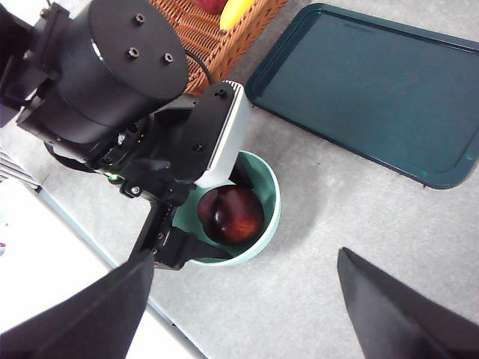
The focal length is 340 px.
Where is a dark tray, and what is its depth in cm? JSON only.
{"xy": [386, 89], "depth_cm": 36.9}
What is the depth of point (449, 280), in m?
0.287
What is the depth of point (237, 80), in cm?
45.1
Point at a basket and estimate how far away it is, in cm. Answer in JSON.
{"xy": [220, 50], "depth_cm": 39.9}
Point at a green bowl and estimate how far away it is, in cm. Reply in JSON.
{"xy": [262, 175], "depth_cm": 33.3}
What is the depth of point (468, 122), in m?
0.326
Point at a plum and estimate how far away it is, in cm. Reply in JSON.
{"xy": [230, 209], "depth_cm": 31.3}
